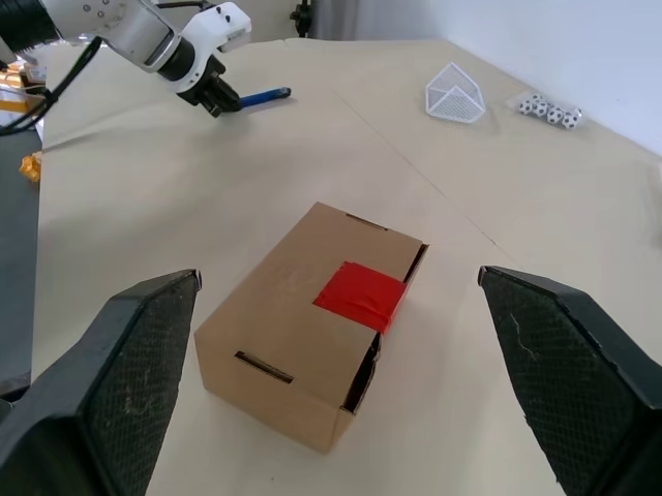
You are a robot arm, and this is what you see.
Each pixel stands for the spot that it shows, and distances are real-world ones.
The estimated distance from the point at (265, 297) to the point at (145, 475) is 17.1 cm.
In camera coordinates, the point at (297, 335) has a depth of 22.1 cm.
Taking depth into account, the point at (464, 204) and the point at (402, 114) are 21.5 cm apart.
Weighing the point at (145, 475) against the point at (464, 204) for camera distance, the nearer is the point at (145, 475).
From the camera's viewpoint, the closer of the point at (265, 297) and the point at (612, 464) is the point at (612, 464).
